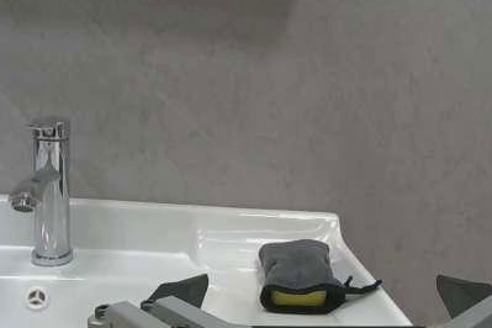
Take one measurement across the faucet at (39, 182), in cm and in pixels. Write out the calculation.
Actual size ≈ 19.4 cm
Endpoints: (38, 119), (41, 265)
Size in the image = sqrt((41 - 38)^2 + (265 - 119)^2) = 146 px
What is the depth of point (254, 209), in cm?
75.4
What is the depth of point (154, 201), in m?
0.726
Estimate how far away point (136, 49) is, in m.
0.680
